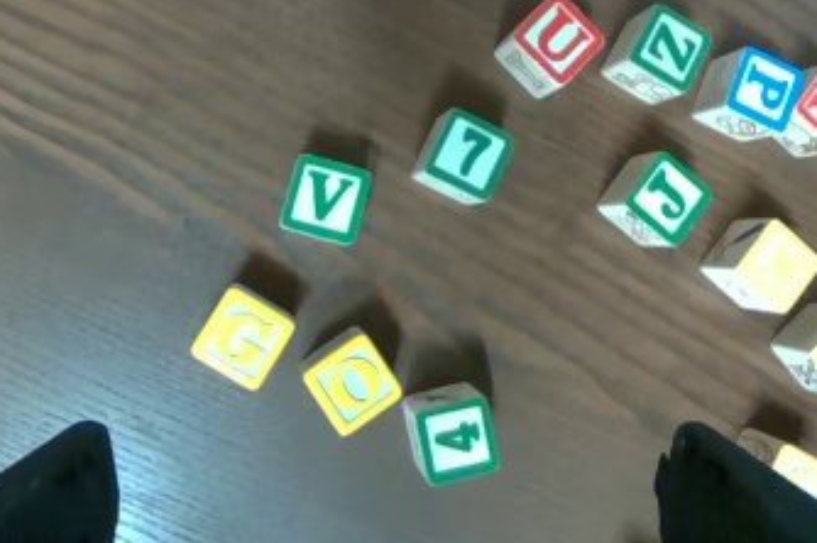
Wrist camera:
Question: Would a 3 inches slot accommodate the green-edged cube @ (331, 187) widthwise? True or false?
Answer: true

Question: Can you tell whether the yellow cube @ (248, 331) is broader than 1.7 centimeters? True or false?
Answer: true

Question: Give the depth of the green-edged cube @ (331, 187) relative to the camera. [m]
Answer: around 0.313 meters

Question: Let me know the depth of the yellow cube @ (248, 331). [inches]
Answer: around 12.0 inches

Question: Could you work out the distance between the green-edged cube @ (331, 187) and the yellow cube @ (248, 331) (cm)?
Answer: around 6.4 centimeters

